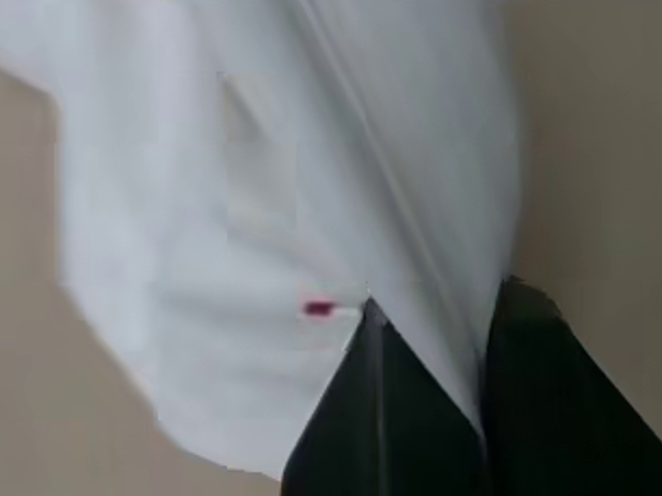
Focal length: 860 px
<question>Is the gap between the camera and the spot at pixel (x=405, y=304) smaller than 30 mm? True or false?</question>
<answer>false</answer>
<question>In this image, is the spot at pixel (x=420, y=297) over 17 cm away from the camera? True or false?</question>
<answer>false</answer>
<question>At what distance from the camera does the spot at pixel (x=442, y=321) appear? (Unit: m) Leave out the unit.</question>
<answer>0.071</answer>
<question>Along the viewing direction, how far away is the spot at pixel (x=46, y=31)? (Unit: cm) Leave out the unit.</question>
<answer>25.1</answer>
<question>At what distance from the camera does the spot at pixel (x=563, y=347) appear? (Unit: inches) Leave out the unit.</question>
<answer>2.7</answer>
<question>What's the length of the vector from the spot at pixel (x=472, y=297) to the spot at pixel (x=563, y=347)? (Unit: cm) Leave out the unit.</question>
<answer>0.9</answer>
